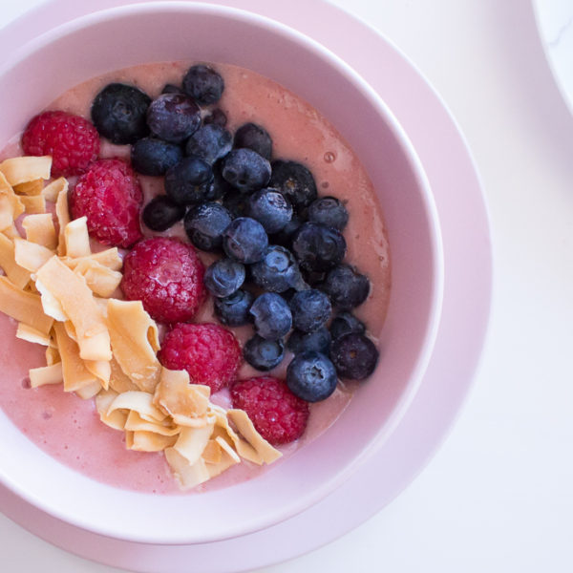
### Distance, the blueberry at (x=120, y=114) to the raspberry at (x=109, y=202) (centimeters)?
About 2.5 cm apart.

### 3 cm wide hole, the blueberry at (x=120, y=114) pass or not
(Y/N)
Y

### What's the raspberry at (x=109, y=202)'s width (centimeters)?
roughly 2.0 cm

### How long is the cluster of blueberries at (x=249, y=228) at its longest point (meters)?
Estimated 0.102 m.

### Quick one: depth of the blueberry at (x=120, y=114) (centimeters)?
Looks like 31.1 cm.

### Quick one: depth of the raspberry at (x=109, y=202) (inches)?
Depth: 12.1 in.

